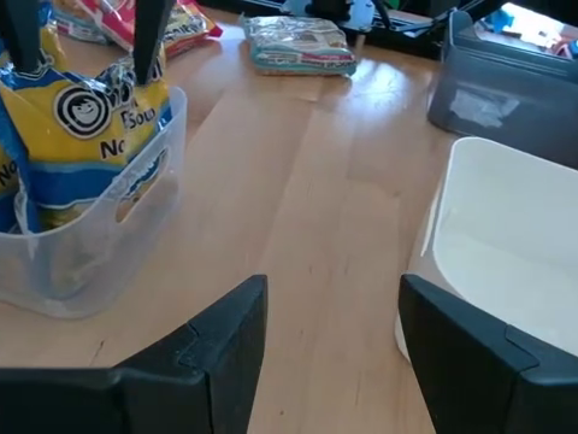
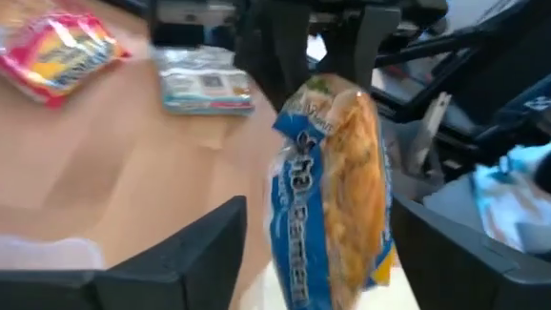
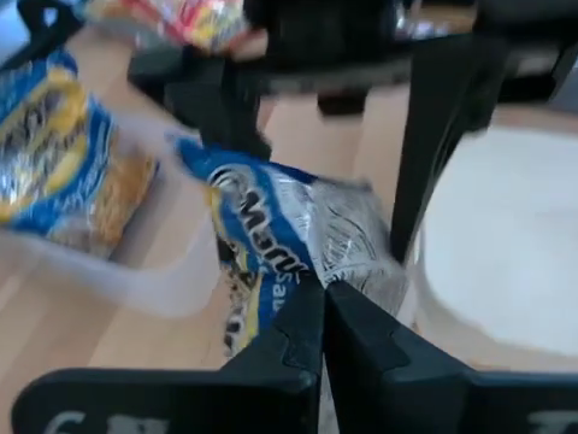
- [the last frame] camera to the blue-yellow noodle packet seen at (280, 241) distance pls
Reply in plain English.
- Roughly 11 cm.
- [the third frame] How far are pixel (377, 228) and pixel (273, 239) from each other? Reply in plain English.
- Somewhere around 5 cm.
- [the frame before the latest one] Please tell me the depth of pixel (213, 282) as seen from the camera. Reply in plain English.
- 7 cm, roughly.
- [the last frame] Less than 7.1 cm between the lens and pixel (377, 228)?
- No
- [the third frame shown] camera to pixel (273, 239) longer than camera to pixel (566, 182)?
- No
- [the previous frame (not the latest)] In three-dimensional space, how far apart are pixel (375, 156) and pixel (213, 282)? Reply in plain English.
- About 9 cm apart.
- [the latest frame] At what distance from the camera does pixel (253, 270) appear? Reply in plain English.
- The depth is 11 cm.
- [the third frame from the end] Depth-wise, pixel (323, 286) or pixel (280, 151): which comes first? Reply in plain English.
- Pixel (323, 286), by the look of it.
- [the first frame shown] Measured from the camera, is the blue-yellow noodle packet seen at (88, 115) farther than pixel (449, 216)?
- No
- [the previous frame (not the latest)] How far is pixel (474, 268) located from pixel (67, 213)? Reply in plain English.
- I'd say 32 cm.
